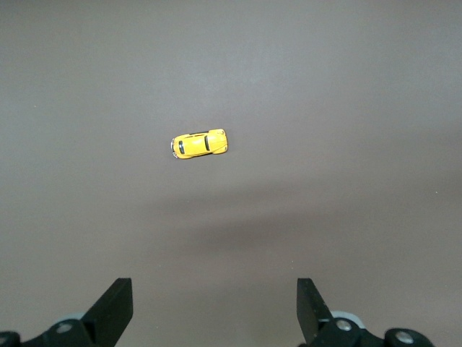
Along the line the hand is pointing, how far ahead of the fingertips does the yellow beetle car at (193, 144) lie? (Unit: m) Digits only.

0.384

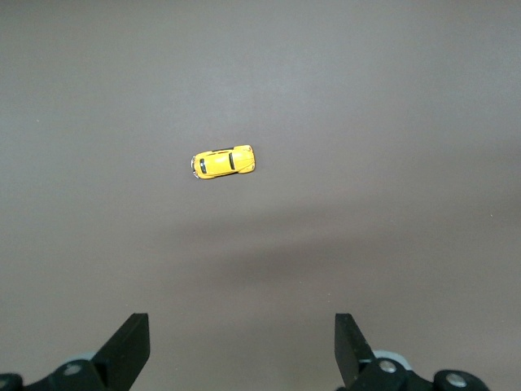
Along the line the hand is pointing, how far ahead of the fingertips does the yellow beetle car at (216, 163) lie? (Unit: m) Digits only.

0.385

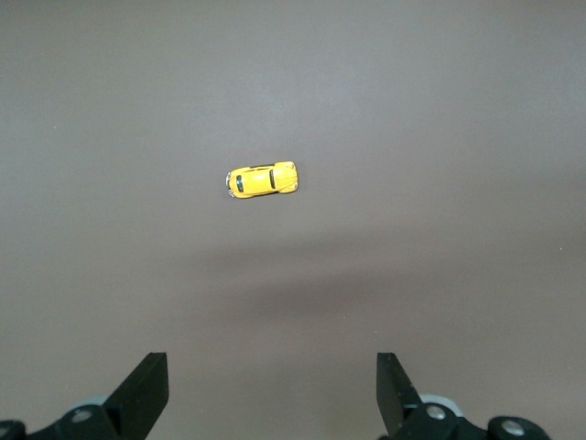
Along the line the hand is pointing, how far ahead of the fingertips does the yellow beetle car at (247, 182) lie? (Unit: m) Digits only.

0.386

